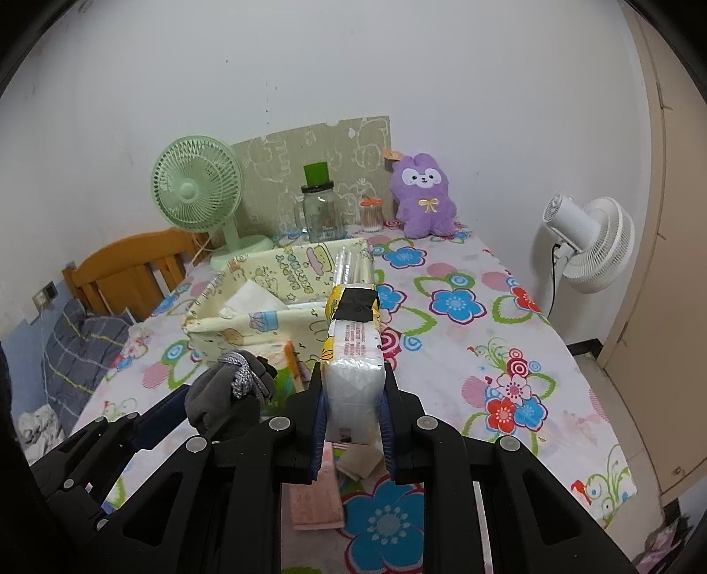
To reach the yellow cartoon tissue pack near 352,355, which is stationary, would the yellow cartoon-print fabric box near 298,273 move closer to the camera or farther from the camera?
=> Closer.
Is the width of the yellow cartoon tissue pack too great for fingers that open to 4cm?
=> No.
